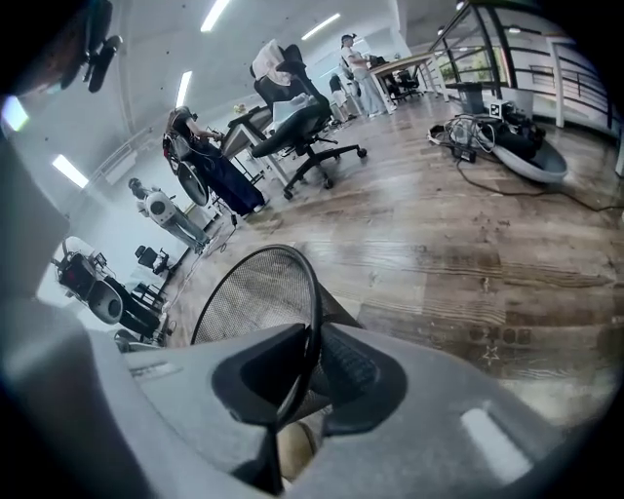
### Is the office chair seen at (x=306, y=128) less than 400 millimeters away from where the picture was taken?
nope

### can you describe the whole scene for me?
it's a wide fisheye view of a bright workspace with white walls, strip lights on the ceiling and a wood-look floor. in front, a grey gripper with dark pads has hold of the rim of a black mesh basket. further back there are several people standing around, desks, a black office chair with things piled on it, and a heap of cables and gear in a light-coloured basin on the right.

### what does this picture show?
a gripper with dark pads is holding the rim of a black mesh basket in a bright room with a wood-look floor, with people and office chairs in the background.

